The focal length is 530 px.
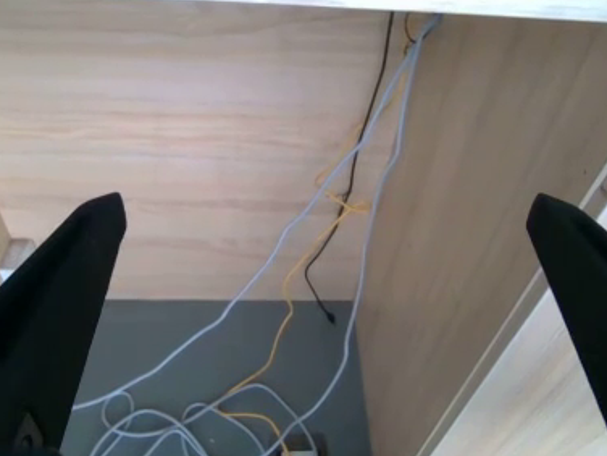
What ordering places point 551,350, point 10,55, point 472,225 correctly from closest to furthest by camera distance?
point 551,350
point 472,225
point 10,55

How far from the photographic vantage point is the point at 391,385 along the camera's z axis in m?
0.96

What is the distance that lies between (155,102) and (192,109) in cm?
6.2

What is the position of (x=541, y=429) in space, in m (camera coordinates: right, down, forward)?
(0.298, 0.251, 0.679)

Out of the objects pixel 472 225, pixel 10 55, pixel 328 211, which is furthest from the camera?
pixel 328 211

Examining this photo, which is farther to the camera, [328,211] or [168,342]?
[168,342]

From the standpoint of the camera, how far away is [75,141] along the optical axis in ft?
3.14

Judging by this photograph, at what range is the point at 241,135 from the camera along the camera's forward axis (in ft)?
3.14

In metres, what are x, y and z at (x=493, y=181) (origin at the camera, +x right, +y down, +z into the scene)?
(0.207, -0.049, 0.592)

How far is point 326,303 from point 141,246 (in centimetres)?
44.7

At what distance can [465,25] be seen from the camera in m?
0.68

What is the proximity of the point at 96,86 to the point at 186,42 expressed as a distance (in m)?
0.17

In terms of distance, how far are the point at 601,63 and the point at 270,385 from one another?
93.0 centimetres

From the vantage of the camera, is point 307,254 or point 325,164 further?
point 307,254

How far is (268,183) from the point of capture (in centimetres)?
104.0

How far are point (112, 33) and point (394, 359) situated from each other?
70.1 cm

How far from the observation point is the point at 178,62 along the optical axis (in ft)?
2.81

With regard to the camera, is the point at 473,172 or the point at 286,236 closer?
the point at 473,172

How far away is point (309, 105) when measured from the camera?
3.017 ft

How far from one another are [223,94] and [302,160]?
19.3cm

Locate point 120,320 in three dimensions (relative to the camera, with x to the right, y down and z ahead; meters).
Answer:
(-0.417, 0.216, 1.242)

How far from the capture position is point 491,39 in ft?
2.00

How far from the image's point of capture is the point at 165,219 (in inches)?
43.23
